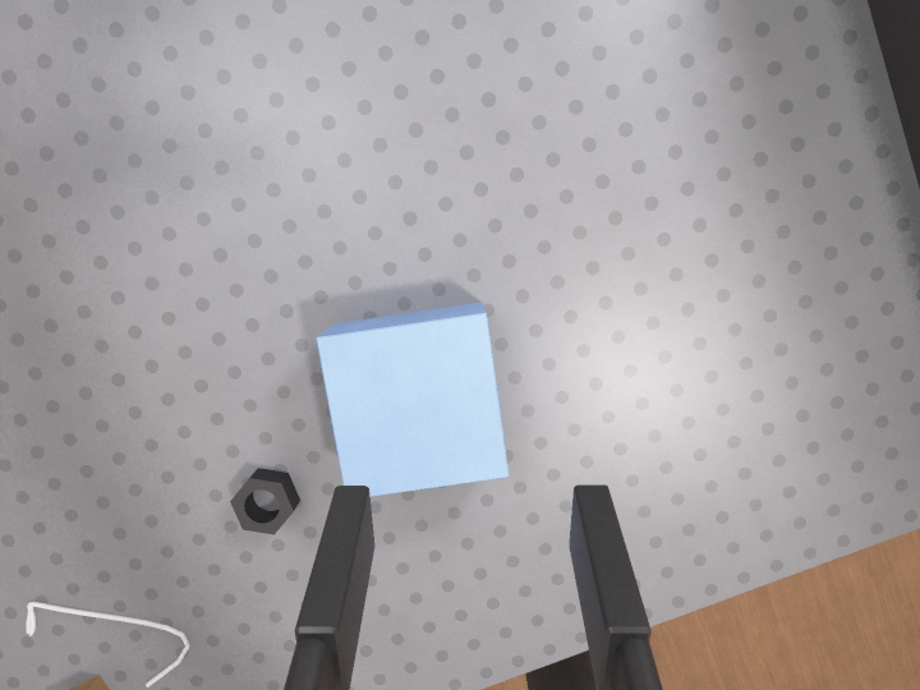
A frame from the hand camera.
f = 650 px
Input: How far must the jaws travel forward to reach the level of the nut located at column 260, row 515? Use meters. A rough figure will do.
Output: 0.27 m
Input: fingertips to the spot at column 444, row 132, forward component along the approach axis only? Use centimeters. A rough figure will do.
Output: 36 cm
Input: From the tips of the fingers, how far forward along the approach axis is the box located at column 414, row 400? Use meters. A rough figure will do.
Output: 0.25 m
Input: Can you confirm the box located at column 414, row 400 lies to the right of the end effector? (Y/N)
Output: N
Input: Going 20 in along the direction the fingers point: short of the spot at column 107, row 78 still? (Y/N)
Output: N
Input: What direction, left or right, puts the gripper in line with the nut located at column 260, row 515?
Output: left
